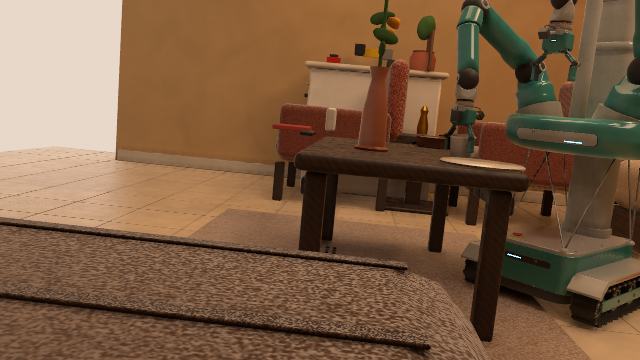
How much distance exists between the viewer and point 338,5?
14.358 ft

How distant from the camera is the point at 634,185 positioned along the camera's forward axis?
8.793 ft

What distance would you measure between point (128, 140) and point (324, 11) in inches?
79.30

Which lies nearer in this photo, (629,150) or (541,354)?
(541,354)

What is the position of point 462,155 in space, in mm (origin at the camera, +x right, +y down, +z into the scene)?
(474, -81, 1777)

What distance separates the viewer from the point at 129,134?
15.244ft

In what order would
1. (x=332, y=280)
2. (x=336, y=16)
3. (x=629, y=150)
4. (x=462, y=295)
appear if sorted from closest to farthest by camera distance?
(x=332, y=280) < (x=629, y=150) < (x=462, y=295) < (x=336, y=16)

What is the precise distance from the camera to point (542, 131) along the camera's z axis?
5.900 ft

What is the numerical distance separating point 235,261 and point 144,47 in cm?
436.6

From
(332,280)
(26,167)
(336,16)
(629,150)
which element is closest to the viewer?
(332,280)

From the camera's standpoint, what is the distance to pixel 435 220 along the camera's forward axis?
2.402m

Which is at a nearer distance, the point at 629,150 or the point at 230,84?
the point at 629,150

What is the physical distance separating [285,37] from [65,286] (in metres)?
4.172

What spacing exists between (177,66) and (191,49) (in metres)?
0.188

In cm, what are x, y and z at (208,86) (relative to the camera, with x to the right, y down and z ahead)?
(-94.7, -79.5, 454.1)

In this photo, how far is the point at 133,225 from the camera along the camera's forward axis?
2429mm

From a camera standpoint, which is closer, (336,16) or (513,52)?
(513,52)

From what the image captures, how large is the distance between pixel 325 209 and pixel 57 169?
7.864ft

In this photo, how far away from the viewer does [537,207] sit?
4203 mm

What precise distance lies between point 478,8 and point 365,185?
2.216 meters

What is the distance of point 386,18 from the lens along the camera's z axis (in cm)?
171.0

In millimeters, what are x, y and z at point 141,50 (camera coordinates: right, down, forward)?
(-1519, -1102, 4549)

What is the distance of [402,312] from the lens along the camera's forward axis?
48.6cm
